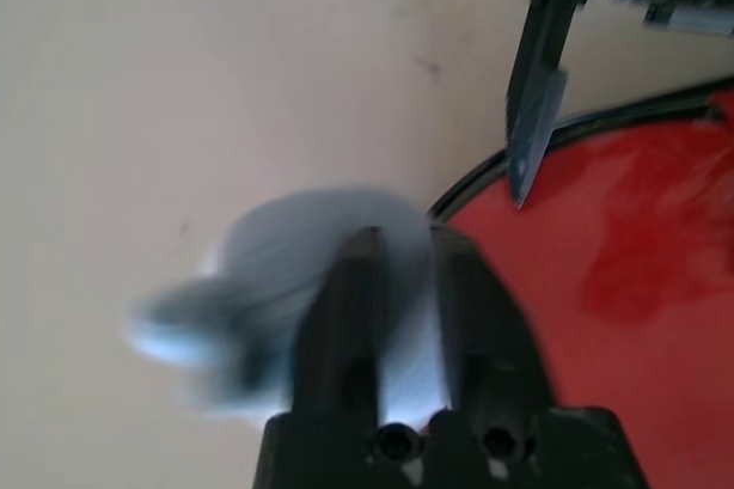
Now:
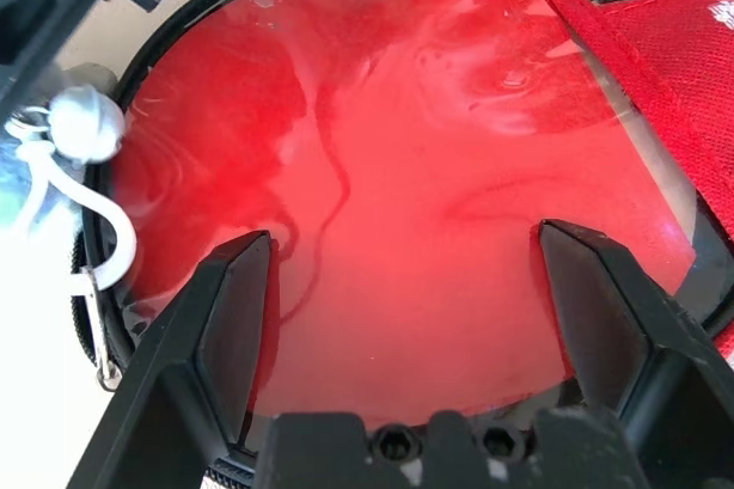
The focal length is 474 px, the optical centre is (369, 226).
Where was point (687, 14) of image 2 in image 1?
out of view
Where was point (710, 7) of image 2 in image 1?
out of view
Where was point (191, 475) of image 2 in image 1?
on the gripper
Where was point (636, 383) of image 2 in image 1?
on the gripper
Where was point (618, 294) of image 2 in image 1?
on the gripper
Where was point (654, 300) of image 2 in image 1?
on the gripper
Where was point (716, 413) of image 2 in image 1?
on the gripper
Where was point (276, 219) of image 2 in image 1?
hidden
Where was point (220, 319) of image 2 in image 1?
on the gripper
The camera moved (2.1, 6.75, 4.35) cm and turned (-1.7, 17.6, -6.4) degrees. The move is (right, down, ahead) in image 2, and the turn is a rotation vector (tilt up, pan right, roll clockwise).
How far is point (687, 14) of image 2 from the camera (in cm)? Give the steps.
In image 1: out of view, so can't triangulate
Estimated depth: about 14.8 cm
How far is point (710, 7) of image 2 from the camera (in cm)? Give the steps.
In image 1: out of view, so can't triangulate
Estimated depth: about 14.7 cm
